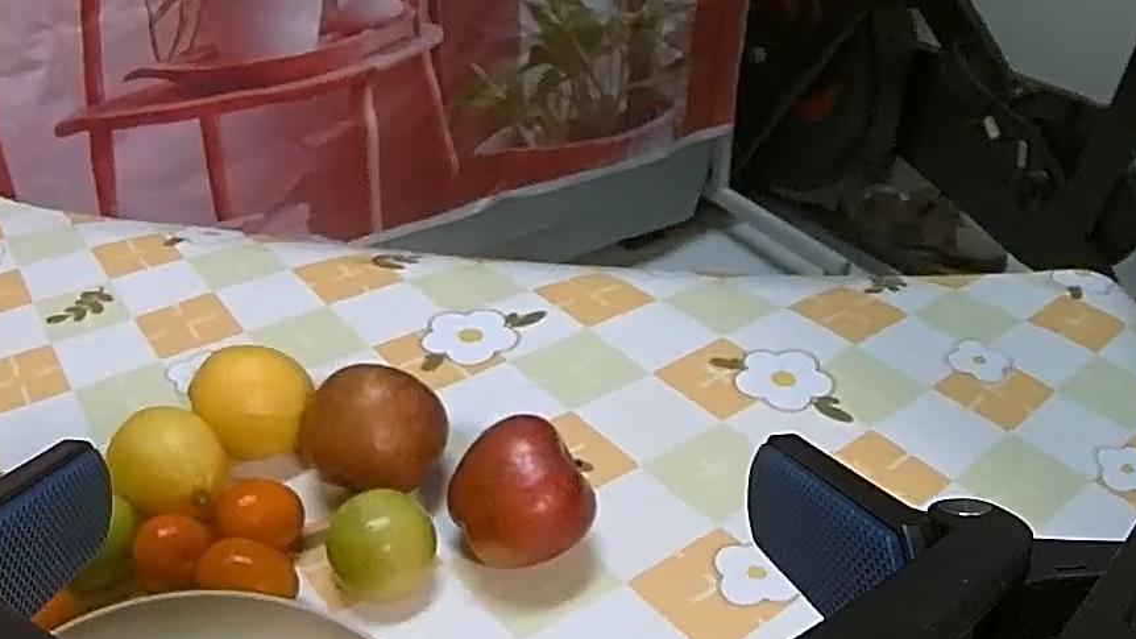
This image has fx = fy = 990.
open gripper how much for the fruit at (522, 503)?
5cm
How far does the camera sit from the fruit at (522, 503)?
39cm
